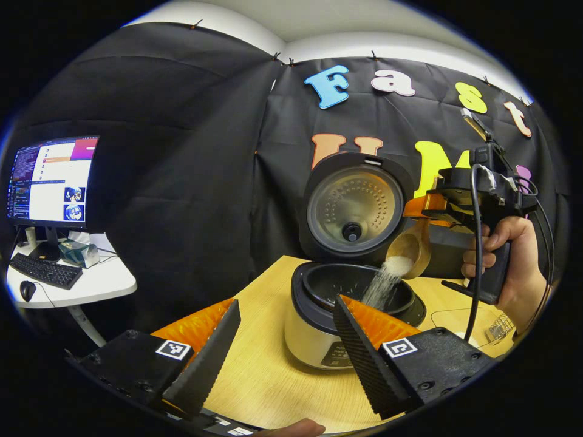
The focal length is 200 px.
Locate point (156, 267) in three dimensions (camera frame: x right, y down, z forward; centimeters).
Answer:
(-53.0, 22.0, 59.6)

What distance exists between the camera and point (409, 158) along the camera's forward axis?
23.64 inches

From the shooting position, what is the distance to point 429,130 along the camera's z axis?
0.536m

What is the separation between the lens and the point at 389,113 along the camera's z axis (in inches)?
24.48

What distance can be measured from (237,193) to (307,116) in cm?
53.1

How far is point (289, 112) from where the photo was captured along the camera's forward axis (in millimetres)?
815

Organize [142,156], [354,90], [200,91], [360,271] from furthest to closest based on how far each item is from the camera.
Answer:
[354,90] > [200,91] > [142,156] > [360,271]

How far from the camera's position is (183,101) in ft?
1.795

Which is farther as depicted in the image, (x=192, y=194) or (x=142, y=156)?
(x=192, y=194)

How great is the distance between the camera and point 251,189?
2.820ft

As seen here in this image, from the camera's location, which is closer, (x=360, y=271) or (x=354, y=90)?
(x=360, y=271)

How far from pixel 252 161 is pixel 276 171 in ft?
0.457

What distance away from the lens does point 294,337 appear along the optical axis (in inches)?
8.47

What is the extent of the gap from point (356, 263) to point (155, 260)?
701 mm

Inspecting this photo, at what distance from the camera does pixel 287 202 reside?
2.644 feet

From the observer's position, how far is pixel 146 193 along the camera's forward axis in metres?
0.545

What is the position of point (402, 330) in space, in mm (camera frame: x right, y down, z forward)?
(63, 71, 77)

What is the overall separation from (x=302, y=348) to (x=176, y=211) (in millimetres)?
671

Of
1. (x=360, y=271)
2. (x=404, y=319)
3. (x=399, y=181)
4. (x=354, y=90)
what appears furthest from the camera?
(x=354, y=90)

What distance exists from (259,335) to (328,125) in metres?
0.882

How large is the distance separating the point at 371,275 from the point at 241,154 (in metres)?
0.747

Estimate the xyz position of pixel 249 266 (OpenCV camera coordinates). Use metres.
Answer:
(-0.208, 0.271, 0.907)

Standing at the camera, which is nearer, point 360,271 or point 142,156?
point 360,271
